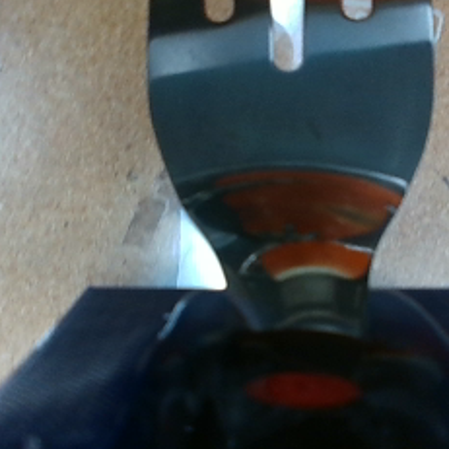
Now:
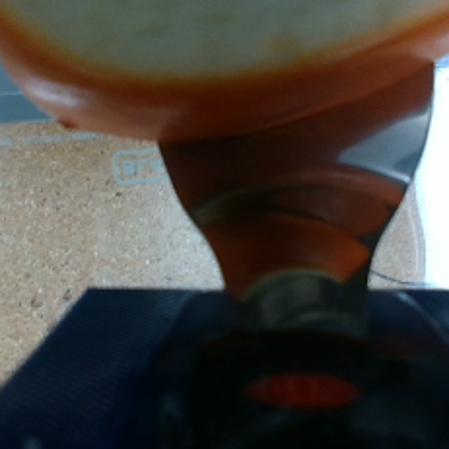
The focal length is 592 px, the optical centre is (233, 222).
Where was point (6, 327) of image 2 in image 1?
[98, 195]
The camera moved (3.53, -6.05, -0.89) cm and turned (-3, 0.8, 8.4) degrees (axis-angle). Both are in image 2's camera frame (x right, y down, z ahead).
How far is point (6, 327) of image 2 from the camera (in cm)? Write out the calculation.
In image 1: (98, 195)
Lens distortion: small
Without the rotation = (98, 195) rotated by (3, -0.8, -8.4) degrees = (84, 185)
Disparity in y = 185 - 327 = -142 px
Pixels from centre = 185 - 222 = -37 px
Depth = (focal length * move down - pixels from centre * move ahead) / disparity = (592 * (-6.05) - (-37) * (-0.89)) / (-142) = (-3581.6 - 32.93) / (-142) = -3614.53 / (-142) = 25.5 cm
